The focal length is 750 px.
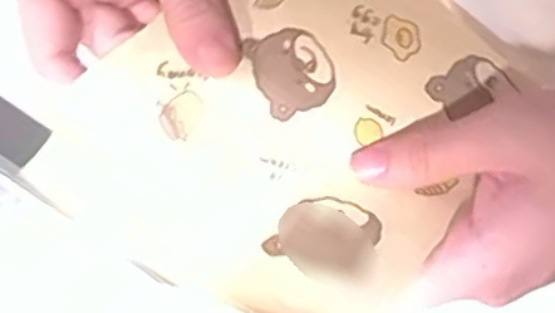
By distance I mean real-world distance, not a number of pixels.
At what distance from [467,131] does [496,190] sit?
2.2 centimetres

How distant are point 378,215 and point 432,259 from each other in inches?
1.22

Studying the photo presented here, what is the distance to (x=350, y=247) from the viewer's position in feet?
0.85

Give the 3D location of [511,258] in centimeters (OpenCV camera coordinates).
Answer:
(7.5, 3.3, 23.7)

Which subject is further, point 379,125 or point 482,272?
point 379,125

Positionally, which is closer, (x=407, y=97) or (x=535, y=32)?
(x=407, y=97)

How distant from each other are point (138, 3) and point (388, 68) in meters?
0.10

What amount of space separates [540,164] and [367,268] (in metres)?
0.07

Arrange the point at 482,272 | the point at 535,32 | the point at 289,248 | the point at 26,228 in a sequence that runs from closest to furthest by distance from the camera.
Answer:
the point at 482,272, the point at 289,248, the point at 535,32, the point at 26,228

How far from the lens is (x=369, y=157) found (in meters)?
0.28

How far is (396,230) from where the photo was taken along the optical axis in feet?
0.86

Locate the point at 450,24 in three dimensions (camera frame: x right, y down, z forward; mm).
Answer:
(71, -53, 296)

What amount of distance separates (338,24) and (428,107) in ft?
0.16

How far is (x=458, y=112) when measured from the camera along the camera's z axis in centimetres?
28.8

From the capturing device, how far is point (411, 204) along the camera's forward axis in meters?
0.27

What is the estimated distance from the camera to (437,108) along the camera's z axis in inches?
11.30

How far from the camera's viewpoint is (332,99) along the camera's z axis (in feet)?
0.93

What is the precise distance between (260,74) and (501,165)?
9.5 centimetres

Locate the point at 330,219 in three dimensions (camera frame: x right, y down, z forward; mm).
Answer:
(20, 22, 270)

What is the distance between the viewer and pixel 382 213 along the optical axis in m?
0.27

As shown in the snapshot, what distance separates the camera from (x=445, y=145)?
25.6 centimetres

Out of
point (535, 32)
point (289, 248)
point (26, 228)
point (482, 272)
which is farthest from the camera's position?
point (26, 228)

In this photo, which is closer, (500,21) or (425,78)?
(425,78)
